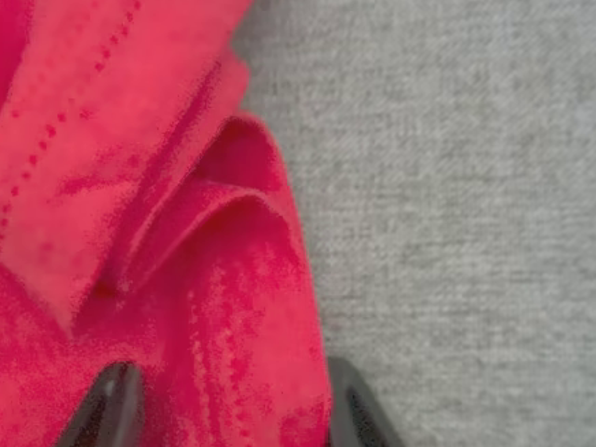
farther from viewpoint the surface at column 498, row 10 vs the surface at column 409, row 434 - The surface at column 498, row 10.
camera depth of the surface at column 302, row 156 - 11.3 centimeters.
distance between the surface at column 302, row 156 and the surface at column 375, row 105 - 1.4 centimeters.
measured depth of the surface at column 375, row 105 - 11.6 centimeters.
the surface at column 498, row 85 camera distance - 11.4 centimeters.
